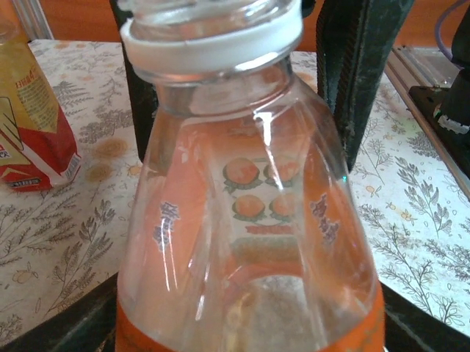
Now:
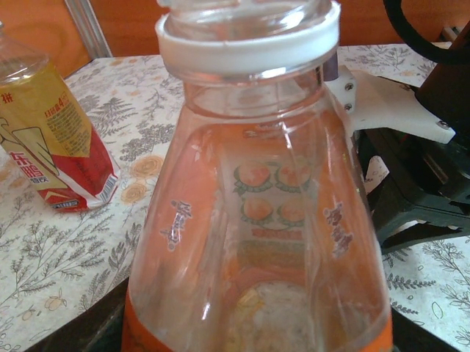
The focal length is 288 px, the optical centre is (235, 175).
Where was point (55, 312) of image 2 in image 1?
[26, 284]
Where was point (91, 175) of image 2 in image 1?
[57, 152]
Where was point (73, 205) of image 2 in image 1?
[33, 183]
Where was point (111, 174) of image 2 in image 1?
[75, 153]
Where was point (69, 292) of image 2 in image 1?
[39, 265]
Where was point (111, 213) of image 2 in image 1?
[76, 192]
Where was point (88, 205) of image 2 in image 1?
[51, 183]
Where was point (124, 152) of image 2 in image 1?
[83, 134]
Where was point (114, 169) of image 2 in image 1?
[78, 148]
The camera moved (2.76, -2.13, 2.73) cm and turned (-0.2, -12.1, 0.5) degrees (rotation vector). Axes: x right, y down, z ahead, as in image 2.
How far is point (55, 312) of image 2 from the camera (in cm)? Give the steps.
Match in image 1: (26, 284)
Lens distortion: small
Without the rotation = (26, 284) rotated by (0.2, 12.1, -0.5) degrees = (109, 272)
Shift in x = 109 - 55 = 54 px
Pixels from centre = 109 - 235 = -126 px
Depth = (focal length · move right - pixels from centre · move ahead) / shift = (288 · 2.76 - (-126) · 2.73) / 54 = (794.88 - (-343.98)) / 54 = 1138.86 / 54 = 21.1 cm
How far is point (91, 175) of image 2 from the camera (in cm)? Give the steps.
Match in image 1: (57, 152)
Lens distortion: small
Without the rotation = (57, 152) rotated by (0.2, 12.1, -0.5) degrees = (132, 154)
Shift in x = 132 - 91 = 41 px
Pixels from centre = 132 - 235 = -103 px
Depth = (focal length · move right - pixels from centre · move ahead) / shift = (288 · 2.76 - (-103) · 2.73) / 41 = (794.88 - (-281.19)) / 41 = 1076.07 / 41 = 26.2 cm
